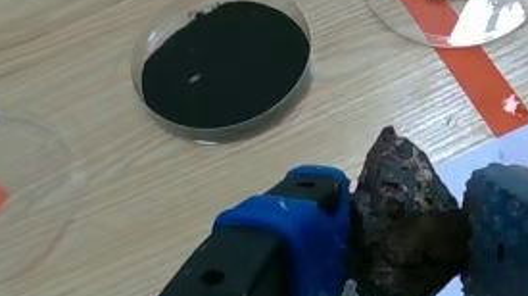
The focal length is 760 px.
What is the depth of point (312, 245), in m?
0.118
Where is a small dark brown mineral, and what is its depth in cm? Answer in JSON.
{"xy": [406, 220], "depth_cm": 13.2}
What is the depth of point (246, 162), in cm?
34.5
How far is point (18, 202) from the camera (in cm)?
34.6
